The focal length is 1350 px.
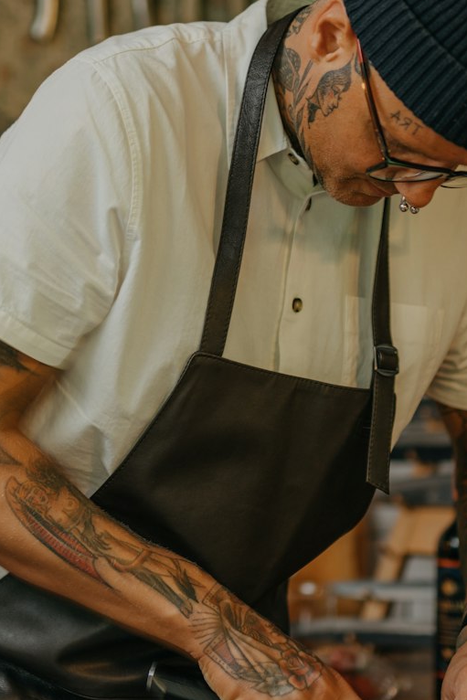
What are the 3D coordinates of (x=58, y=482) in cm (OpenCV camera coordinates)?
(-18, 13, 135)

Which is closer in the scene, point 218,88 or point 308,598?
point 218,88

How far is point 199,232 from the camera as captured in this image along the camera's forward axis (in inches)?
55.8

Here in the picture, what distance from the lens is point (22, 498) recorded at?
1320 mm

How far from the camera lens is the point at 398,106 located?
1267 mm

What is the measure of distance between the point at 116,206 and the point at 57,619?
1.48 feet

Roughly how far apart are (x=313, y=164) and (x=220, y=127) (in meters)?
0.12

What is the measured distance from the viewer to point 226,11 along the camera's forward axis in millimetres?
3095

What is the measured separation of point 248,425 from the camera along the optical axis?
1.46 metres

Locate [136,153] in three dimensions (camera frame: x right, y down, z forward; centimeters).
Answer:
(-10, -20, 135)

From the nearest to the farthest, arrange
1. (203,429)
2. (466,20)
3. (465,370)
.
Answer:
1. (466,20)
2. (203,429)
3. (465,370)

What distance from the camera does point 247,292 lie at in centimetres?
147

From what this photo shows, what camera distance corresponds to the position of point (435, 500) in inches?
104

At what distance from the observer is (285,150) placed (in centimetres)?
147

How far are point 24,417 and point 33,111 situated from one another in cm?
32

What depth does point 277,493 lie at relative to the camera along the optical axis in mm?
1499

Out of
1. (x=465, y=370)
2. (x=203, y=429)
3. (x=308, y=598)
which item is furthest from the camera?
(x=308, y=598)

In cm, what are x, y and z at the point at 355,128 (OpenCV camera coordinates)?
(12, -22, 133)

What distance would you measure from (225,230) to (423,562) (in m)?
1.64

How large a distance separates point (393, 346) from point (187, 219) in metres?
0.30

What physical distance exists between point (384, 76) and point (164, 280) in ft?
1.03
